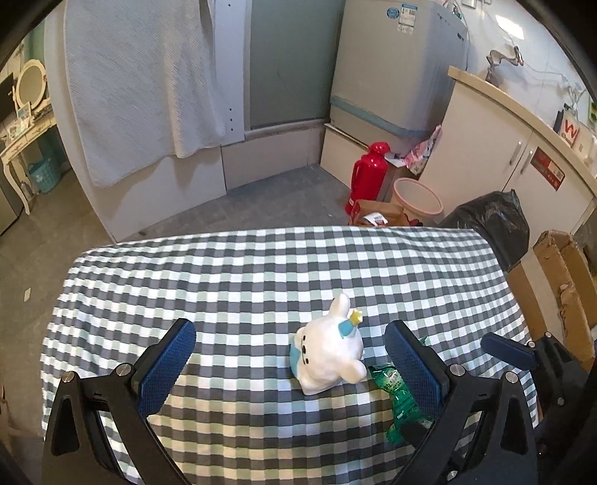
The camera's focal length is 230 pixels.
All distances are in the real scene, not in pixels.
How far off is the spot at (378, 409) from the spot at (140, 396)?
around 16.3cm

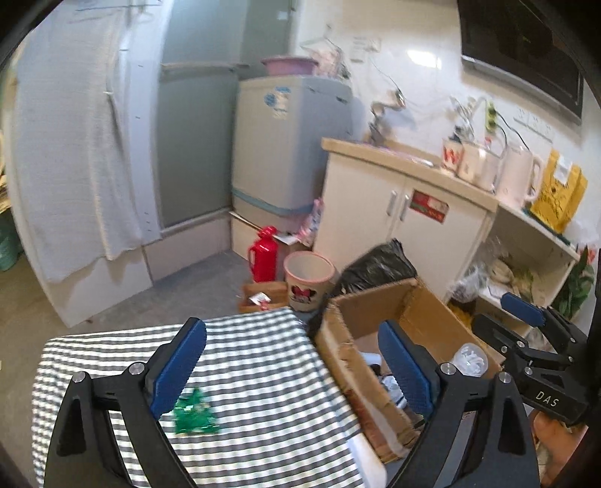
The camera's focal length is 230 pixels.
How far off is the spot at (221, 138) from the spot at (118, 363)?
around 118.1cm

